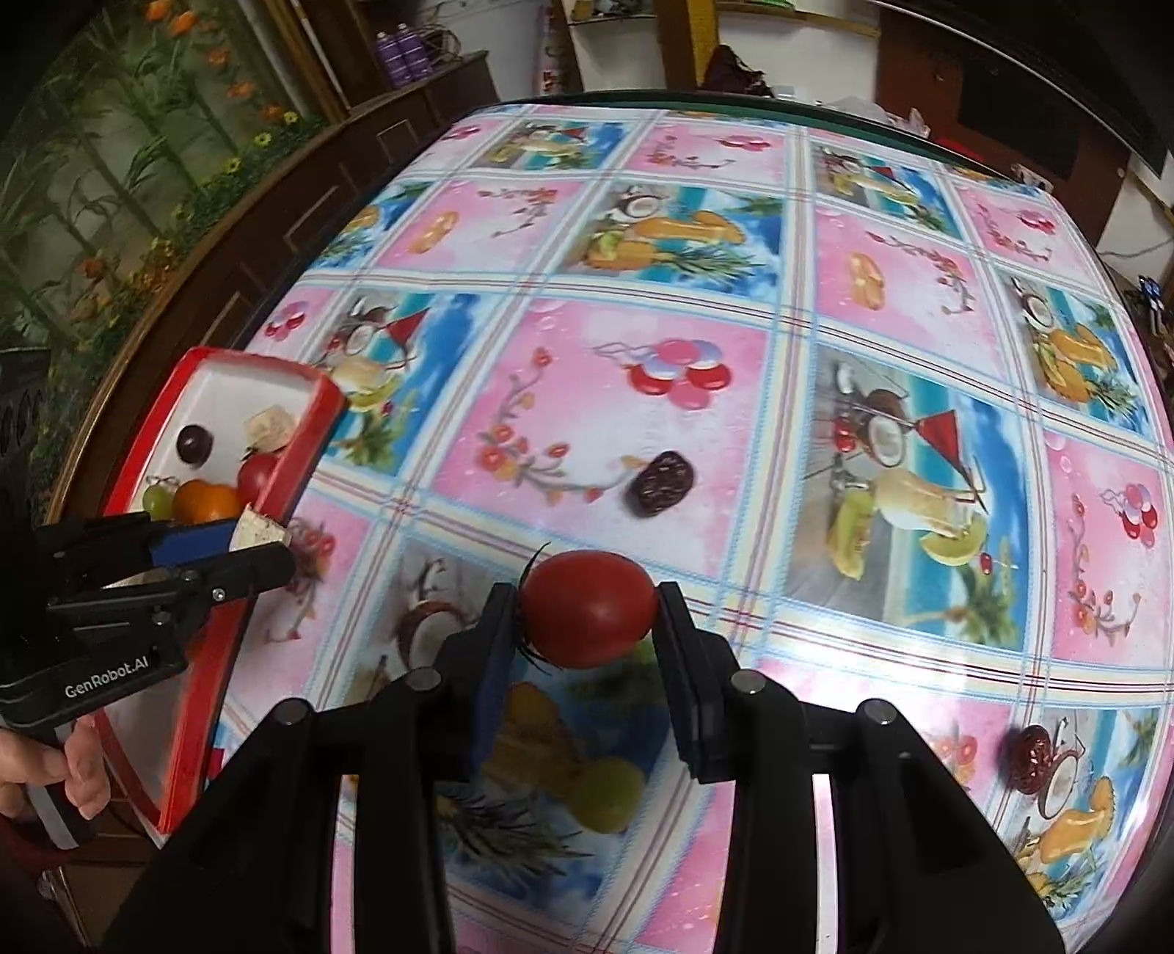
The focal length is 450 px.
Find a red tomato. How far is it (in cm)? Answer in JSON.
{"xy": [588, 604], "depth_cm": 10.1}
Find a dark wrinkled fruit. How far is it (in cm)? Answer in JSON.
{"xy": [662, 485], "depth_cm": 15.5}
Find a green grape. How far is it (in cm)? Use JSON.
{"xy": [609, 787], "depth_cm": 11.3}
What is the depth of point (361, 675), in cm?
15.9
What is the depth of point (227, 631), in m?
0.163
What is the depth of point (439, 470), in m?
0.193
